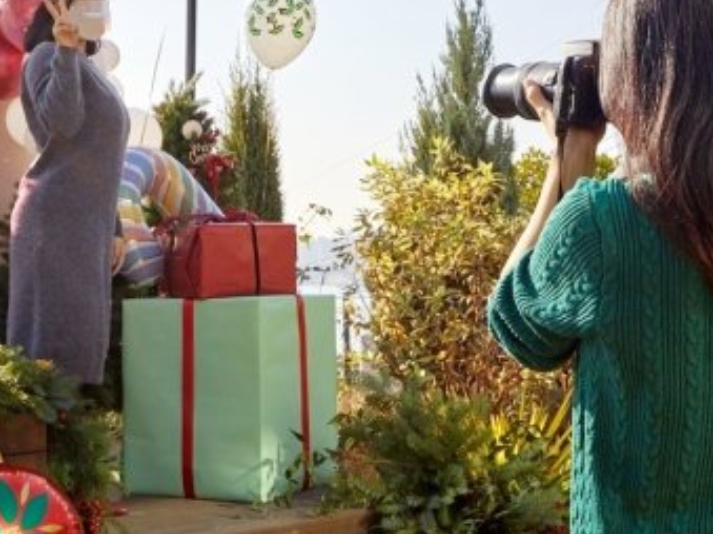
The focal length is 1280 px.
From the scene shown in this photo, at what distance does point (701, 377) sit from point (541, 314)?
6.8 inches

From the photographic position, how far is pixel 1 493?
9.76 feet

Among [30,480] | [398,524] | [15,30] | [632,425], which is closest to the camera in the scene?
[632,425]

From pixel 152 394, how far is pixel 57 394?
973 millimetres

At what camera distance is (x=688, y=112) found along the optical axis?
1.33 metres

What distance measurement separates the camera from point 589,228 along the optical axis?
134cm

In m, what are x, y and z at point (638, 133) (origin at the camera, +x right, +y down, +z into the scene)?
(0.30, -0.14, 1.36)

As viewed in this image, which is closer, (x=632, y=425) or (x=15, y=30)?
(x=632, y=425)

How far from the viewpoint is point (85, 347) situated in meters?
4.12

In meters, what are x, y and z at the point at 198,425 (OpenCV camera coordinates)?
(-0.53, 0.53, 4.31)

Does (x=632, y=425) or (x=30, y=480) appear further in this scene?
(x=30, y=480)

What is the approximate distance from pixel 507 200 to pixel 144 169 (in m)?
5.74

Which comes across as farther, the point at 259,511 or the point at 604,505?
the point at 259,511

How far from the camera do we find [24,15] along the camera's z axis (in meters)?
5.43

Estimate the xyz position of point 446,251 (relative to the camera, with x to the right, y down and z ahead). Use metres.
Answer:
(0.43, -0.08, 6.19)

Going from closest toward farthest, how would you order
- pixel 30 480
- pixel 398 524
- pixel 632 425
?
pixel 632 425
pixel 30 480
pixel 398 524

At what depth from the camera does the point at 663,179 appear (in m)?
1.32

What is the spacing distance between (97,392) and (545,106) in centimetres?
333

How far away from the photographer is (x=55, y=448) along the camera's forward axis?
135 inches

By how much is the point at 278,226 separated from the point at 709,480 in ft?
10.7

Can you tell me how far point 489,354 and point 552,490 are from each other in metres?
1.89

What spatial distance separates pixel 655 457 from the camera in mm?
1365

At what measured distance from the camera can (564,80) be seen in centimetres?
158
